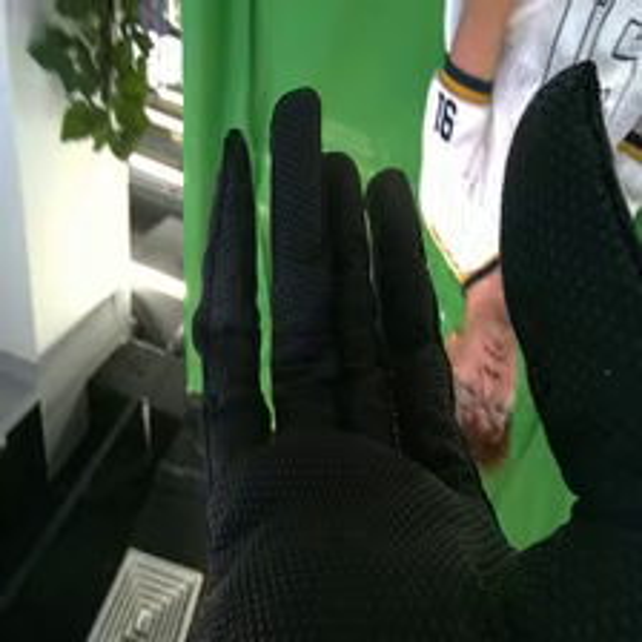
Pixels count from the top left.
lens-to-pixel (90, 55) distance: 238.6 centimeters
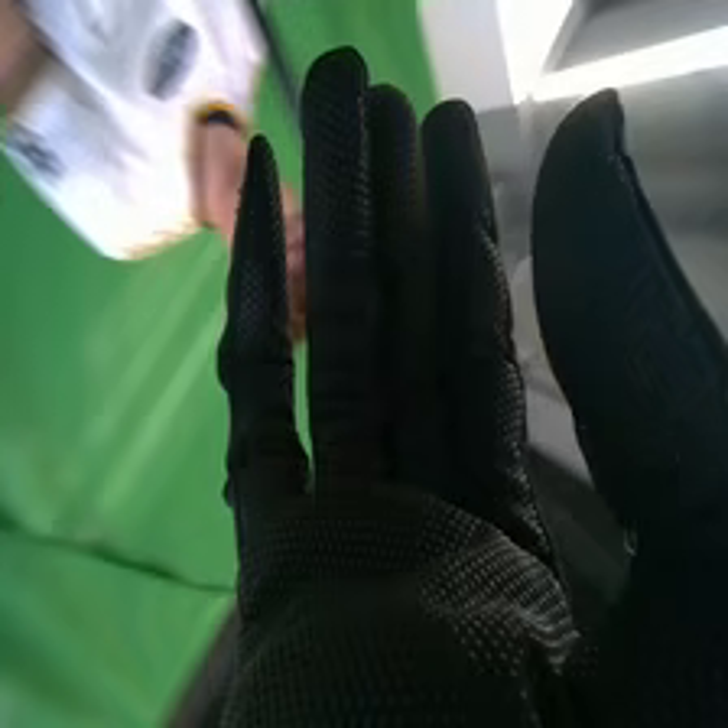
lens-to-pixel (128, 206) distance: 71.3 centimeters
